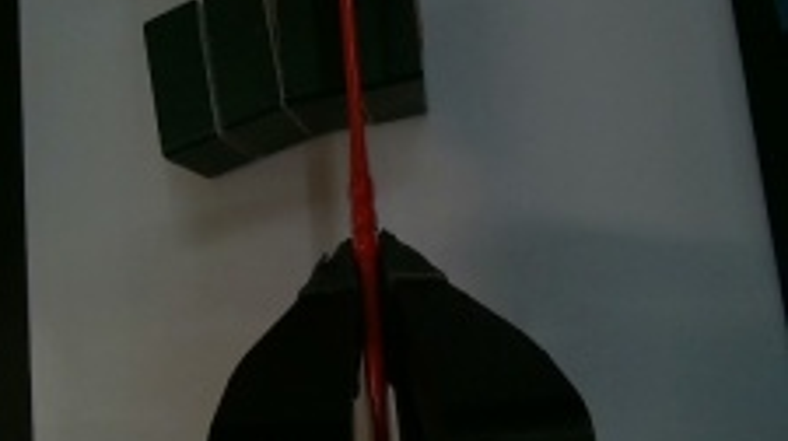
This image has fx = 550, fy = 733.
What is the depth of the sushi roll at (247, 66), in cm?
18.6
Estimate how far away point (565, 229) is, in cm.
18.9
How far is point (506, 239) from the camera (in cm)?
19.3
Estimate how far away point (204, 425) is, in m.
0.21
